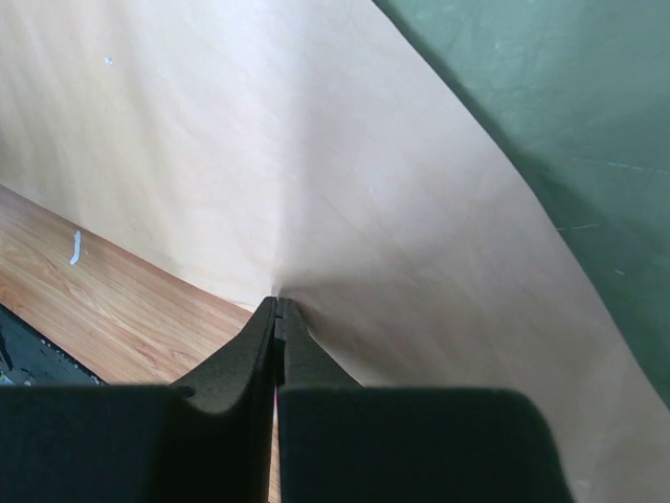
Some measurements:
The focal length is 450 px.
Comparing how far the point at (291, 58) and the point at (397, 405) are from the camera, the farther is the point at (291, 58).
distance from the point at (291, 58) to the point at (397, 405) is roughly 9.3 centimetres
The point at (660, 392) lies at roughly 9.9 centimetres from the camera.
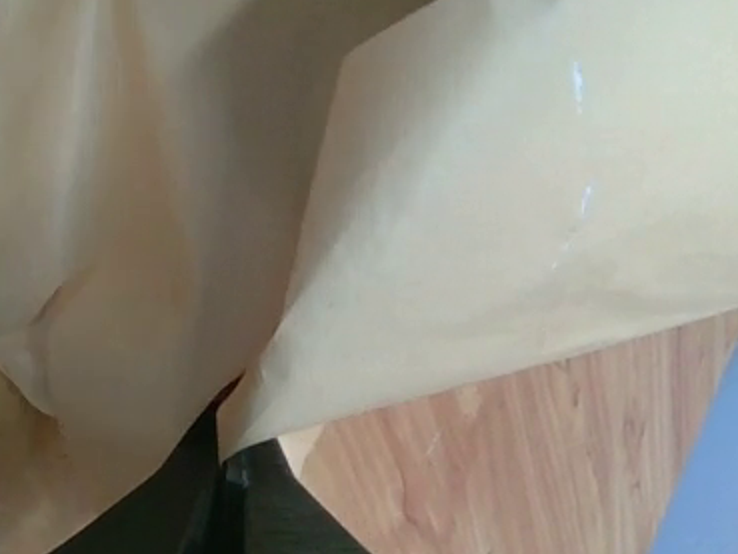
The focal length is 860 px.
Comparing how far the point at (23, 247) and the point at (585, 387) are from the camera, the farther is the point at (585, 387).
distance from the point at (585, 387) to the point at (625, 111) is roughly 31.0 centimetres
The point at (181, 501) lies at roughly 9.4 centimetres from the camera.
